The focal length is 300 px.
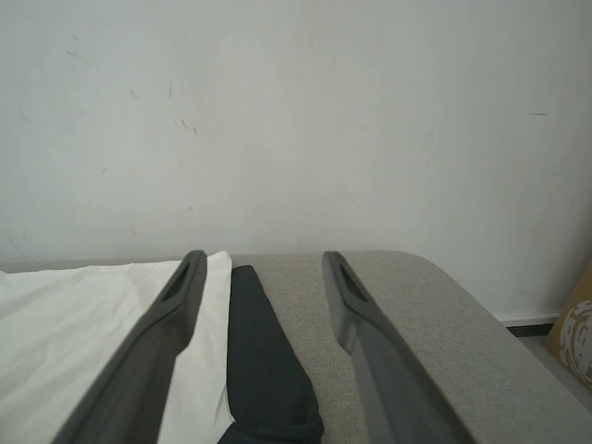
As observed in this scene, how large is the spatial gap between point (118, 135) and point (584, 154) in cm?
93.5

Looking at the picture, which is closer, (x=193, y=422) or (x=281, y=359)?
(x=193, y=422)

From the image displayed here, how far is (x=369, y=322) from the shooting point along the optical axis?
0.266 feet

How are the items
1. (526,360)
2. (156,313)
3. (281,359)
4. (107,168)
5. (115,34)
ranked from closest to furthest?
(156,313) < (281,359) < (526,360) < (115,34) < (107,168)

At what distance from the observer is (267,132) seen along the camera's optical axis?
1.820 ft

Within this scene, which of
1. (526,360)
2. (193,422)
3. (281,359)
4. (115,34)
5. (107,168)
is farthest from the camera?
(107,168)

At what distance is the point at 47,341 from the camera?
0.951 ft

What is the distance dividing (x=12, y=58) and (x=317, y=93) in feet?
1.693

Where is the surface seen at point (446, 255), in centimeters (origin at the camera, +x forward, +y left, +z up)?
(73.8, -34.4, -7.8)

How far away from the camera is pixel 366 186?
24.87 inches

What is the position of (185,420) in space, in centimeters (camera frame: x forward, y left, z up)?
(23.5, 8.9, -16.1)

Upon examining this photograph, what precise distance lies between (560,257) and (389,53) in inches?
26.42

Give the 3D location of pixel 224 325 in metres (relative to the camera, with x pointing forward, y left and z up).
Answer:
(0.335, 0.081, -0.116)

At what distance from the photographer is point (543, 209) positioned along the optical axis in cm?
71.7

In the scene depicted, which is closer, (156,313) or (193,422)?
(156,313)

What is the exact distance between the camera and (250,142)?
0.557m

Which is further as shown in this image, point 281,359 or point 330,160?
point 330,160

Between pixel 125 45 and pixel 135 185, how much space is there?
0.242 meters

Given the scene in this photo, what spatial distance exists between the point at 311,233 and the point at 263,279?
244mm

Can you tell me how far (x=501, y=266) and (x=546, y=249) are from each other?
0.112 meters

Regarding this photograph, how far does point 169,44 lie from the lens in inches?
18.49

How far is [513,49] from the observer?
1.824 ft

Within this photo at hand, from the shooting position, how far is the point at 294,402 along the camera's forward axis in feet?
0.838
